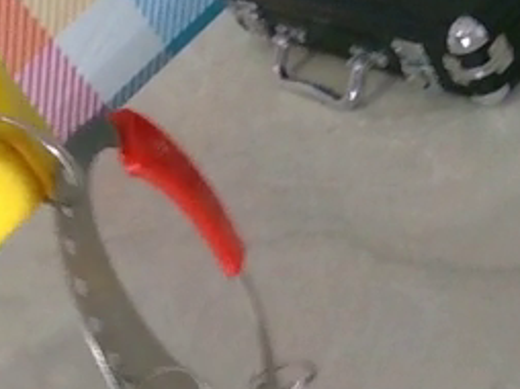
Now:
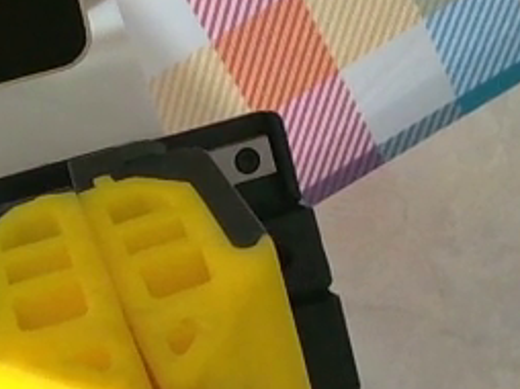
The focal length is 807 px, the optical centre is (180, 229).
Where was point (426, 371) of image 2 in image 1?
[180, 272]
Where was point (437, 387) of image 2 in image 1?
[191, 282]
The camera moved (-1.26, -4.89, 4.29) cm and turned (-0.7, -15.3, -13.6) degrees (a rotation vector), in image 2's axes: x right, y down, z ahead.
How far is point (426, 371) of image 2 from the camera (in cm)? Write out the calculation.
Same point in image 1: (180, 272)
Lens distortion: small
With the camera's turn undone = (180, 272) rotated by (0.7, 15.3, 13.6) degrees = (389, 288)
Shift in y = 288 − 371 = -83 px
Pixels from centre = 288 − 229 = 59 px
Depth = (focal length × move down − pixels from centre × move ahead) / shift = (807 × (-4.89) − 59 × 4.29) / (-83) = (-3946.23 − 253.11) / (-83) = -4199.34 / (-83) = 50.6 cm
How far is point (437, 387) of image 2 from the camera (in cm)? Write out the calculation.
Same point in image 1: (191, 282)
Lens distortion: small
With the camera's turn undone = (191, 282) rotated by (0.7, 15.3, 13.6) degrees = (398, 301)
Shift in y = 301 − 387 = -86 px
Pixels from centre = 301 − 229 = 72 px
Depth = (focal length × move down − pixels from centre × move ahead) / shift = (807 × (-4.89) − 72 × 4.29) / (-86) = (-3946.23 − 308.88) / (-86) = -4255.11 / (-86) = 49.5 cm
